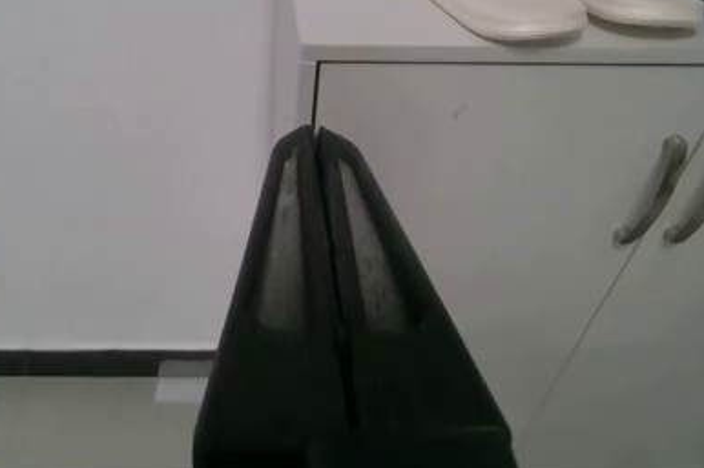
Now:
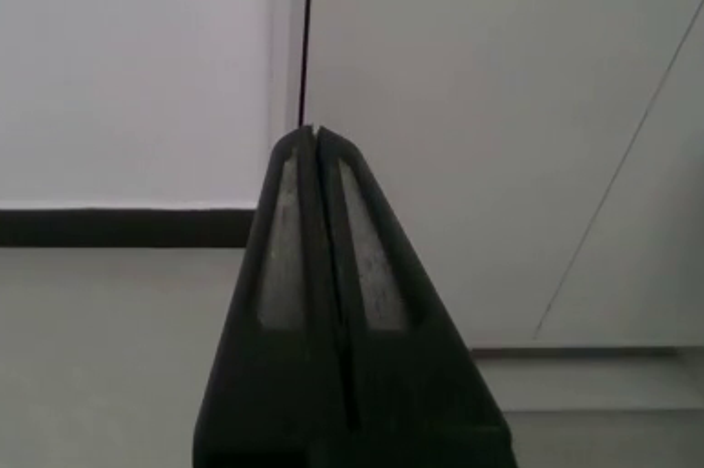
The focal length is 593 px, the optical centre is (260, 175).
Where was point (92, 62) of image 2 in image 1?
[117, 254]
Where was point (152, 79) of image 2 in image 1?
[167, 264]
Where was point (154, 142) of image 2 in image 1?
[166, 304]
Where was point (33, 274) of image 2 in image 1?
[62, 401]
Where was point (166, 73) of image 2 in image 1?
[179, 260]
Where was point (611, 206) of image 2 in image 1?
[524, 432]
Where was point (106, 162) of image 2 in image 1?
[126, 317]
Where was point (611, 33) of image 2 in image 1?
[516, 356]
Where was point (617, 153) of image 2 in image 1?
[526, 407]
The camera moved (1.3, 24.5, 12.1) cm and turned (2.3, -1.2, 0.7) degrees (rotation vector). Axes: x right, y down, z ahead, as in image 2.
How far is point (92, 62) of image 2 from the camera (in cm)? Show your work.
In image 1: (117, 254)
Lens distortion: small
With the camera's turn undone = (117, 254) rotated by (-2.3, 1.2, -0.7) degrees = (130, 280)
Parallax in y = 280 - 62 = 218 px
Pixels from centre = 280 - 175 = 105 px
Depth = (focal length * move down - pixels from centre * move ahead) / parallax = (593 * 24.5 - 105 * 12.1) / 218 = (14528.5 - 1270.5) / 218 = 13258 / 218 = 60.8 cm
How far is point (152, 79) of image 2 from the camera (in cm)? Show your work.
In image 1: (167, 264)
Lens distortion: small
With the camera's turn undone = (167, 264) rotated by (-2.3, 1.2, -0.7) degrees = (180, 289)
Parallax in y = 289 - 79 = 210 px
Pixels from centre = 289 - 175 = 114 px
Depth = (focal length * move down - pixels from centre * move ahead) / parallax = (593 * 24.5 - 114 * 12.1) / 210 = (14528.5 - 1379.4) / 210 = 13149.1 / 210 = 62.6 cm
